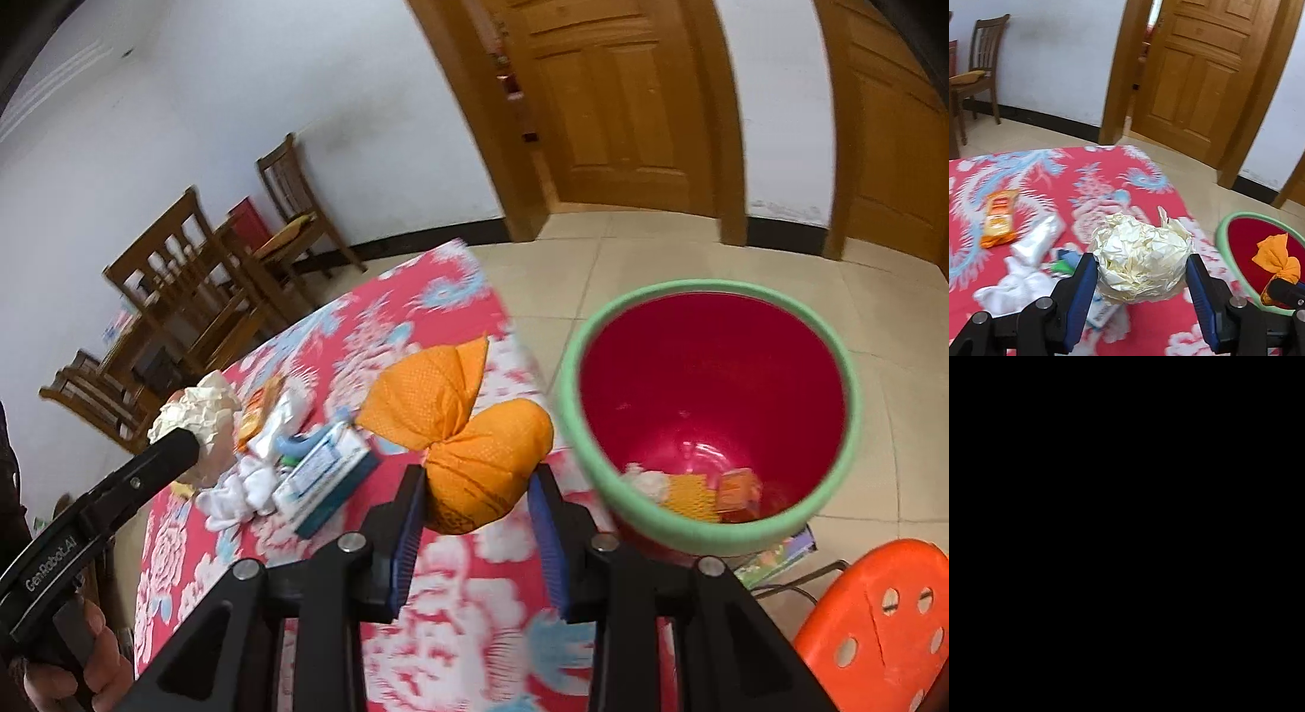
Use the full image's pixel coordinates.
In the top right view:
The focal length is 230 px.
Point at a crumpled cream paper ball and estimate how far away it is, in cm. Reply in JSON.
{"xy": [1142, 257], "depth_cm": 11.9}
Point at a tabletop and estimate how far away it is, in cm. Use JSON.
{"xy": [1146, 344], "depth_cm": 20.2}
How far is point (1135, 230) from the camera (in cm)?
12.8
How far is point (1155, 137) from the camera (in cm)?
179.8
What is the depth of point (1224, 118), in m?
1.48
